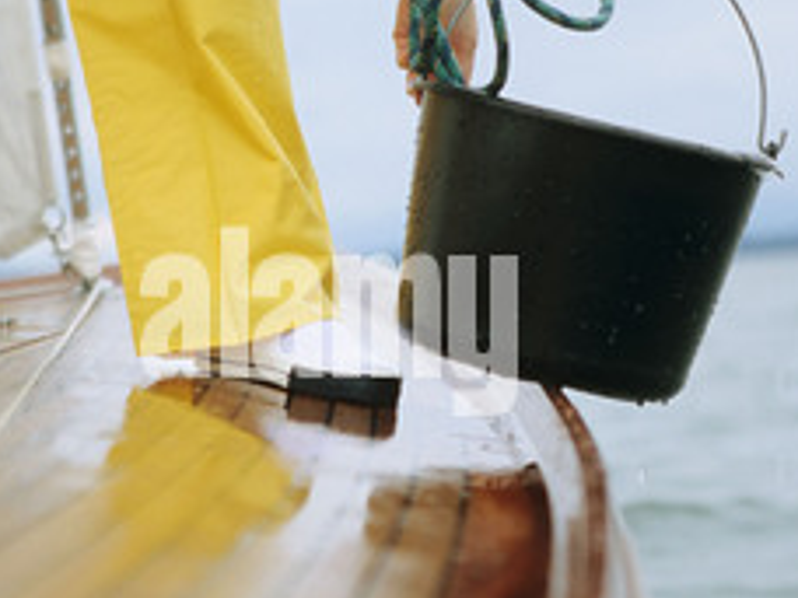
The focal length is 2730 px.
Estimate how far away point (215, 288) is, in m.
2.460
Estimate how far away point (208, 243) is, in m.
2.472
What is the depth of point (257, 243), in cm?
244.2
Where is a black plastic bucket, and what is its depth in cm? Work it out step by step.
Pixel: (572, 243)
Edge pixels: (411, 204), (722, 278)
Apparent size = sqrt((722 - 411)^2 + (278 - 204)^2) = 320 px
Physical size ≈ 25.7 cm
Distance from the camera = focal length * physical size / apparent size = 2730 * 25.7 / 320 = 219.3 cm
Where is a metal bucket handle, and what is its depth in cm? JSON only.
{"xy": [733, 1], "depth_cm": 225.6}
